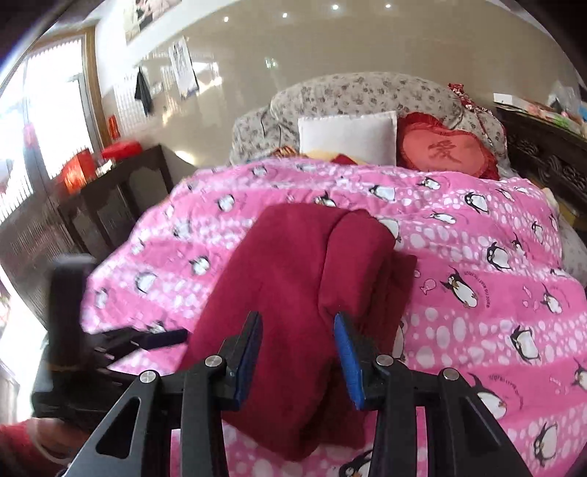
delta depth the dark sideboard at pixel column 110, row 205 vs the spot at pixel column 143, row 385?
171.5cm
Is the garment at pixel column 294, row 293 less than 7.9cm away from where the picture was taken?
no
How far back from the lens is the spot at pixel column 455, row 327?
18.0cm
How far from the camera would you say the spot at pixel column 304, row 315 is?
17.4cm
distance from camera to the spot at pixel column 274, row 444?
11.1cm
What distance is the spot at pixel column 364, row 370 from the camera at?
7.1cm
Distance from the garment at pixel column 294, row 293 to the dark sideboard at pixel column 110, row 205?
260.2cm
